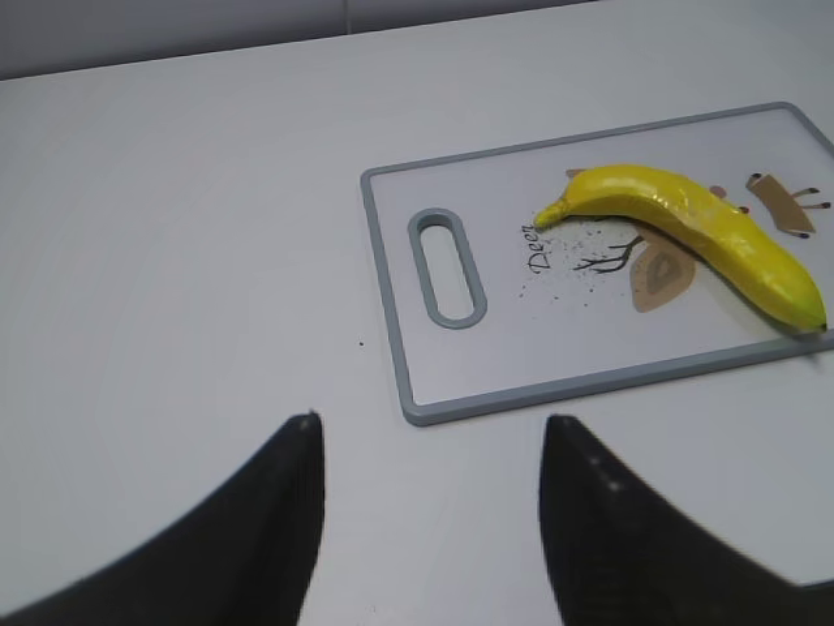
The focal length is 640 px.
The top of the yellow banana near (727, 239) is 3.8 cm above the tabletop.
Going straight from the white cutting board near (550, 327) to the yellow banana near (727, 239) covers 12.5 cm.
